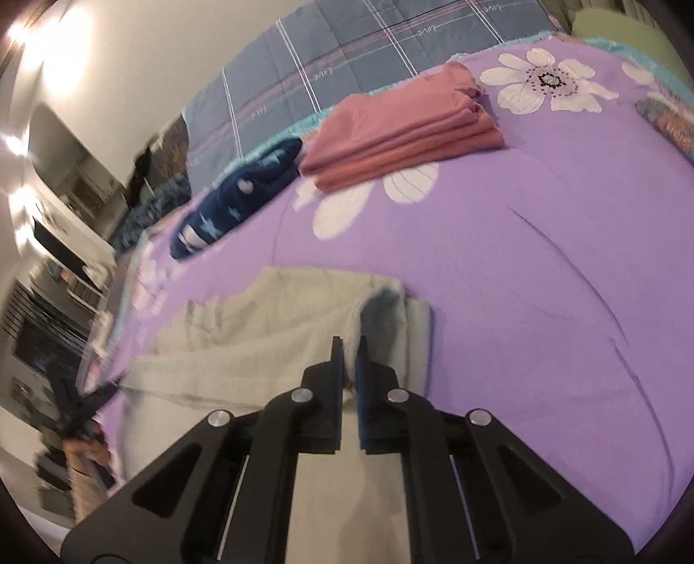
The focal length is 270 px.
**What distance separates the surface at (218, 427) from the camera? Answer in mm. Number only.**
62

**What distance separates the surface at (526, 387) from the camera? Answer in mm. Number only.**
92

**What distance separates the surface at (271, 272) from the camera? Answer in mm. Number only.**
245

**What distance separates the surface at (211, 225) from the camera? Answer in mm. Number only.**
436

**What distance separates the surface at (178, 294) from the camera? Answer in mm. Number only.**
388

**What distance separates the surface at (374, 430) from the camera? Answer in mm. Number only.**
70

